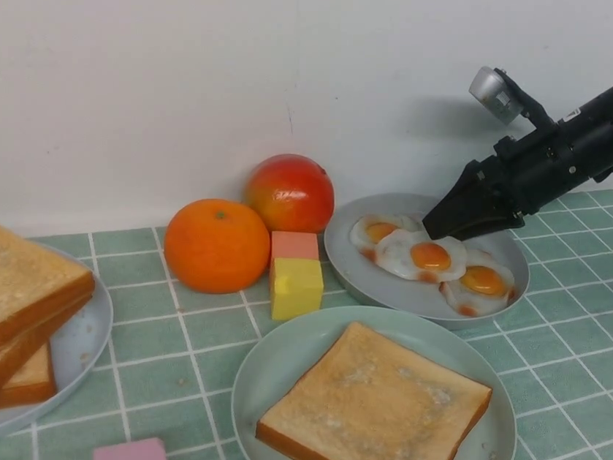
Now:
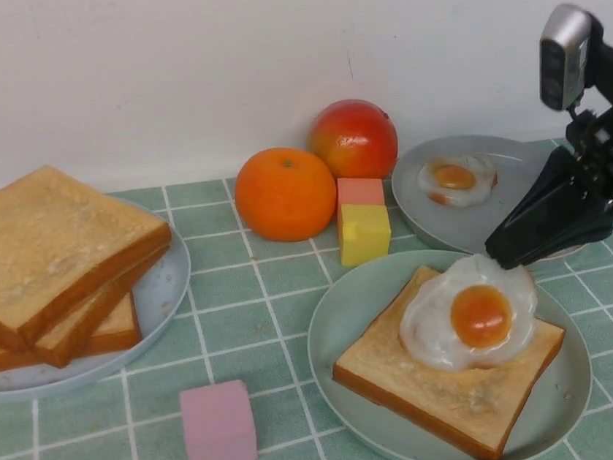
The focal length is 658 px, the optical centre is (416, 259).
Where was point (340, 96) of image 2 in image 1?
[279, 151]
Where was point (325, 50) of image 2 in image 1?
[265, 107]
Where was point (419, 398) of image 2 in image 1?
[344, 458]
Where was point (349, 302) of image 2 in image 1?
[278, 357]
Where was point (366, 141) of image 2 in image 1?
[303, 195]
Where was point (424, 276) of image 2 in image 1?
[355, 332]
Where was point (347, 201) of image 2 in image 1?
[280, 254]
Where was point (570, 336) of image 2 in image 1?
[497, 395]
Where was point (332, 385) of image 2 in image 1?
[254, 444]
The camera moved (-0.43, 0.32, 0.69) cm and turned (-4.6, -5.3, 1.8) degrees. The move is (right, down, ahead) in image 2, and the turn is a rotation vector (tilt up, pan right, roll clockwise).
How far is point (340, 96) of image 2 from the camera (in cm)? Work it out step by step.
Same point in image 1: (279, 151)
Lens distortion: small
With the camera's turn undone = (279, 151) rotated by (4.6, 5.3, -1.8) degrees = (336, 101)
Parallax in y = 101 − 96 = 5 px, too small to triangulate
Depth ≈ 58.8 cm
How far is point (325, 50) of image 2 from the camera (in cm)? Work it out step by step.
Same point in image 1: (265, 107)
Lens distortion: small
With the camera's turn undone = (265, 107) rotated by (4.6, 5.3, -1.8) degrees = (320, 57)
Parallax in y = 57 − 50 = 7 px, too small to triangulate
Depth ≈ 55.3 cm
